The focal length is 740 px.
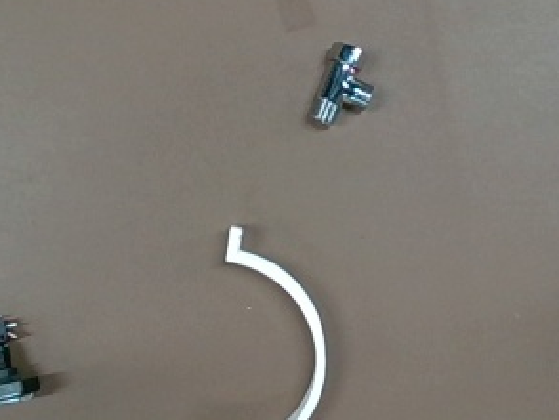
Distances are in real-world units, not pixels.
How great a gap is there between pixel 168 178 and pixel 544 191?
28.1 cm

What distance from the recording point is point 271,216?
55.7cm

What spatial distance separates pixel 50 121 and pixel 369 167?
0.797ft

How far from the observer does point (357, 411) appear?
561mm

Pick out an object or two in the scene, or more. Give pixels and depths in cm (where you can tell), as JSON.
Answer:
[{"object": "fitting", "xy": [340, 86], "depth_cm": 53.5}, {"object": "half-ring", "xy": [317, 348]}]

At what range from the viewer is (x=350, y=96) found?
1.760 ft

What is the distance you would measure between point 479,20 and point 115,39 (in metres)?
0.272

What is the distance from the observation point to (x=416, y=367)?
22.01 inches

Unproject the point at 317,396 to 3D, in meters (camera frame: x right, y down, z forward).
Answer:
(0.028, 0.138, 0.548)

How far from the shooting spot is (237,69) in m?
0.554

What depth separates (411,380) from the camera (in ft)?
1.835

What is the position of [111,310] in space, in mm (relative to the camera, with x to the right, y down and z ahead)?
(-128, 77, 563)

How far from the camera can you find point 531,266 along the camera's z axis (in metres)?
0.554

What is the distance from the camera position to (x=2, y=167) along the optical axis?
561 millimetres

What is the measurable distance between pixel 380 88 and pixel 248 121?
0.101 metres
